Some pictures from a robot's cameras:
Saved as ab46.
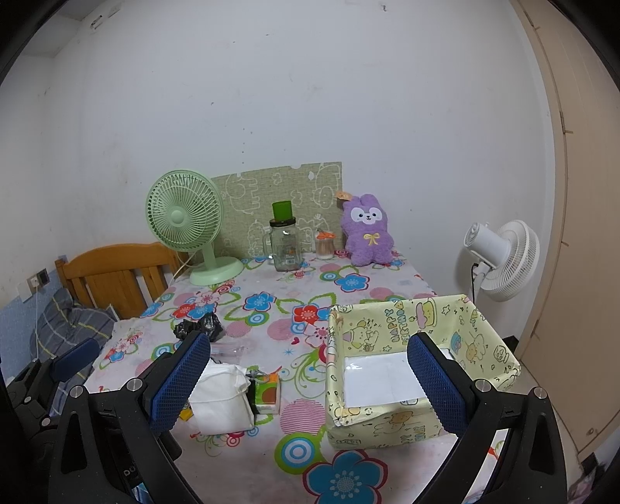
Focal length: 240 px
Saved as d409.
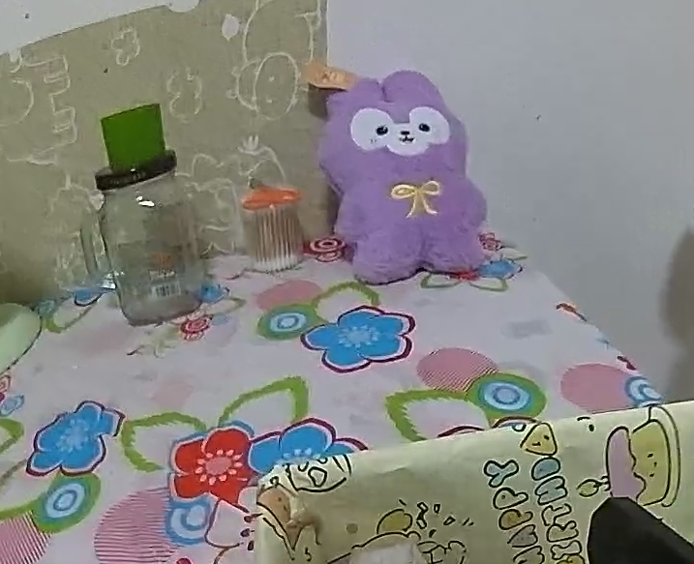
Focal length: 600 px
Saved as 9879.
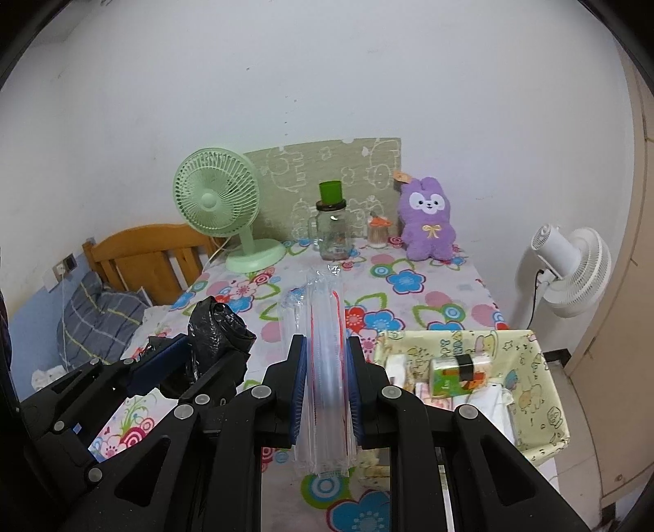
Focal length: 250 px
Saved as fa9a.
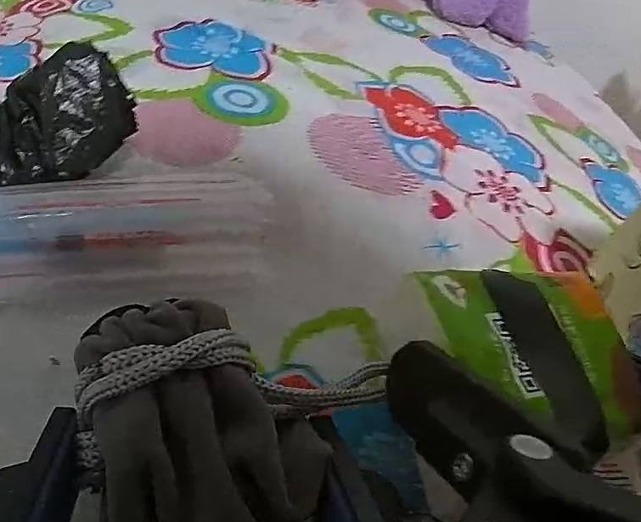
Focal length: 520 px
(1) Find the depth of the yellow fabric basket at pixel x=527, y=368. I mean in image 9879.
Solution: The yellow fabric basket at pixel x=527, y=368 is at a depth of 8.1 inches.
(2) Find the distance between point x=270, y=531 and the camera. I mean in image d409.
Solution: Along the camera's viewing axis, point x=270, y=531 is 6.0 inches out.
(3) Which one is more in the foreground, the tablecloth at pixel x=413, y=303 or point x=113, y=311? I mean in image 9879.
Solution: Of the tablecloth at pixel x=413, y=303 and point x=113, y=311, the lower depth value goes to the tablecloth at pixel x=413, y=303.
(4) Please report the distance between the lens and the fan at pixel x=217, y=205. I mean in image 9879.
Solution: The range from the camera to the fan at pixel x=217, y=205 is 19.1 inches.
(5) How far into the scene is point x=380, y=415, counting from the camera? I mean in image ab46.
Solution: The depth of point x=380, y=415 is 6.1 inches.
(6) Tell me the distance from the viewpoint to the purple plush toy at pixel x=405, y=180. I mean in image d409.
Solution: The range from the camera to the purple plush toy at pixel x=405, y=180 is 20.6 inches.
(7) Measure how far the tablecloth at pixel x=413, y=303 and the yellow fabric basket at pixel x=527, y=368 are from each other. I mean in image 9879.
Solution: The segment joining the tablecloth at pixel x=413, y=303 and the yellow fabric basket at pixel x=527, y=368 has a length of 10.2 inches.
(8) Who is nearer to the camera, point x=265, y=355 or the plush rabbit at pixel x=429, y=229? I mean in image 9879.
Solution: In the depth comparison of point x=265, y=355 and the plush rabbit at pixel x=429, y=229, the closer one is point x=265, y=355.
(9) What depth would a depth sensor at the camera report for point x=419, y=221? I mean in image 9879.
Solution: In camera coordinates, point x=419, y=221 has a depth of 21.9 inches.
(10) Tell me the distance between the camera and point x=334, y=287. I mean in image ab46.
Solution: The estimated depth of point x=334, y=287 from the camera is 21.9 inches.
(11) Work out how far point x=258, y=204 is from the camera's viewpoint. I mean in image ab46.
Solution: The image puts point x=258, y=204 at a depth of 28.9 inches.
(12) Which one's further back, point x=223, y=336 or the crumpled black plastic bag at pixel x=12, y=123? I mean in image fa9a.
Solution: Between point x=223, y=336 and the crumpled black plastic bag at pixel x=12, y=123, the one lying at greater depth is the crumpled black plastic bag at pixel x=12, y=123.
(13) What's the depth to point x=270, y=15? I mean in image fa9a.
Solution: Point x=270, y=15 appears at a camera distance of 14.0 inches.
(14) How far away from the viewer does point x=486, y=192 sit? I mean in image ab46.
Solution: Point x=486, y=192 lies at roughly 27.3 inches from the camera.
